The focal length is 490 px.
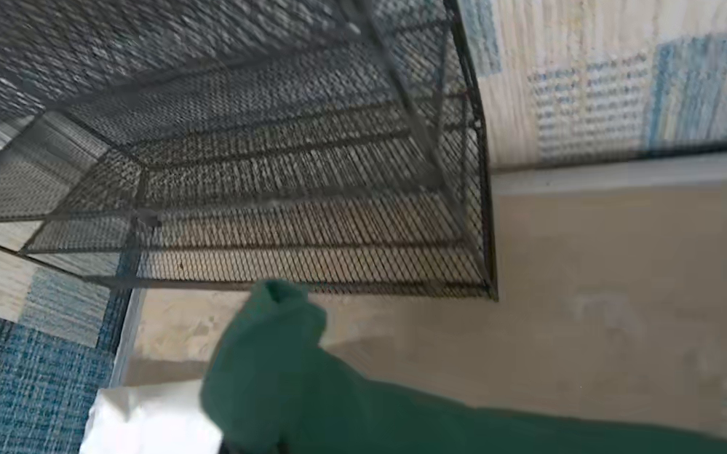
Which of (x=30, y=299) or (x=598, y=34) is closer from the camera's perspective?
(x=598, y=34)

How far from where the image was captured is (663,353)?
0.372 metres

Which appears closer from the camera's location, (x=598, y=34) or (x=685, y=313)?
(x=598, y=34)

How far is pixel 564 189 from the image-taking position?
430mm

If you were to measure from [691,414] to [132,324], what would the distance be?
1.542 ft

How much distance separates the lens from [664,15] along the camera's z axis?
317 mm

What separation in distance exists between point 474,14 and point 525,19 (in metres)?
0.030

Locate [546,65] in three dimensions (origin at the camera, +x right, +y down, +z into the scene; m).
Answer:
(0.117, -0.104, 0.354)

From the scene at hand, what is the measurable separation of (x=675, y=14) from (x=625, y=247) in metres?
0.151

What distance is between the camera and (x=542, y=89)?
0.374 meters

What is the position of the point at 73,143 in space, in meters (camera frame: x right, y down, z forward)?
(-0.258, -0.068, 0.386)

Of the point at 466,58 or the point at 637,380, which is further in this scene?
the point at 637,380

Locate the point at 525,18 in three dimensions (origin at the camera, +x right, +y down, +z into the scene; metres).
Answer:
(0.096, -0.121, 0.318)

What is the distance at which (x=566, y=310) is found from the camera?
396 mm

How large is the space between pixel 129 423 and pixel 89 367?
0.145 meters

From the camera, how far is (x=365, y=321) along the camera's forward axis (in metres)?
0.434

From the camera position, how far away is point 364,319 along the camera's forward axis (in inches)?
17.13

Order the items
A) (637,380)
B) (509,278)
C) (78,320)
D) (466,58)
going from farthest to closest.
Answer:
(78,320), (509,278), (637,380), (466,58)

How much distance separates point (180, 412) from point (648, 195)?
0.401 m

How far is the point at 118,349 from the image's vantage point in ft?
1.824

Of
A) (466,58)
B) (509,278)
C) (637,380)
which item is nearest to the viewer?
(466,58)

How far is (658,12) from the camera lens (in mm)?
314

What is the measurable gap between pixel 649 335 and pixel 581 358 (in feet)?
0.140
